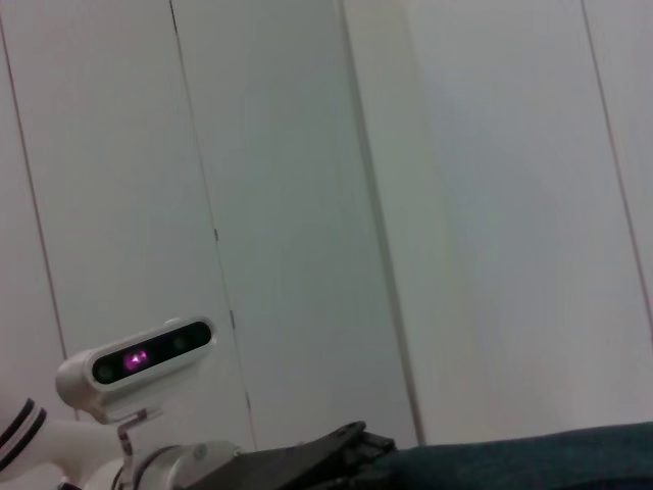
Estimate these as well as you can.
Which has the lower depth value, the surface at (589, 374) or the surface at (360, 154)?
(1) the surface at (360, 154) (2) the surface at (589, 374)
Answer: 2
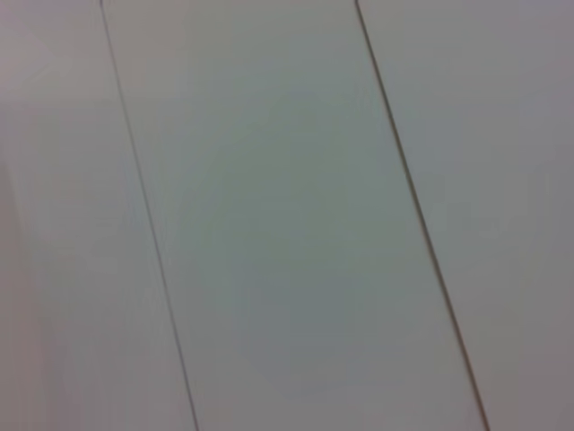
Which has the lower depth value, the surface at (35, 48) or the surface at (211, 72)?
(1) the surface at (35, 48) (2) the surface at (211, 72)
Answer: 2
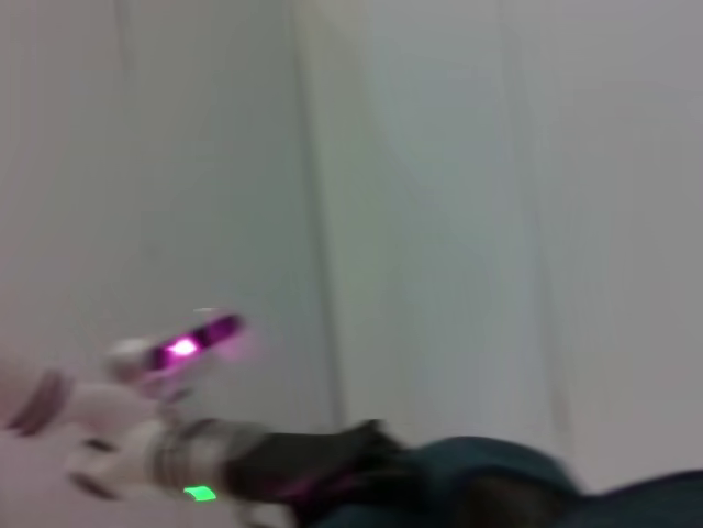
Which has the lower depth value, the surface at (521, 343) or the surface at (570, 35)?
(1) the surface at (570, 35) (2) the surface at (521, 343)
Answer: 1
